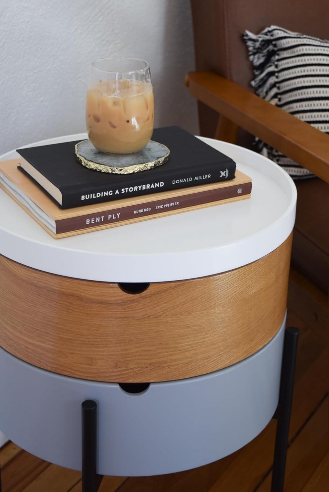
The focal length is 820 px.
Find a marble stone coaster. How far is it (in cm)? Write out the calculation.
Pixel: (121, 160)
Endpoints: (77, 158), (167, 158)
Span in pixels = 167 − 77 = 90 px
Actual span ≈ 12.0 cm
Distance from the camera = focal length × actual span / span in pixels = 820 × 12.0 / 90 = 109.3 cm
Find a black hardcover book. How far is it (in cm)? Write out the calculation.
Pixel: (119, 186)
Endpoints: (24, 173), (234, 163)
Span in pixels = √((234 − 24)² + (173 − 163)²) = 210 px
Actual span ≈ 27.4 cm
Distance from the camera = focal length × actual span / span in pixels = 820 × 27.4 / 210 = 107.0 cm
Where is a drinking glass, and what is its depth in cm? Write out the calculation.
Pixel: (120, 105)
Endpoints: (120, 58), (120, 153)
Span in pixels = 153 − 58 = 95 px
Actual span ≈ 12.2 cm
Distance from the camera = focal length × actual span / span in pixels = 820 × 12.2 / 95 = 105.3 cm
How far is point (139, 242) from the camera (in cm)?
100.8
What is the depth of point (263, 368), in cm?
111.2
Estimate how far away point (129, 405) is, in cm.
103.6
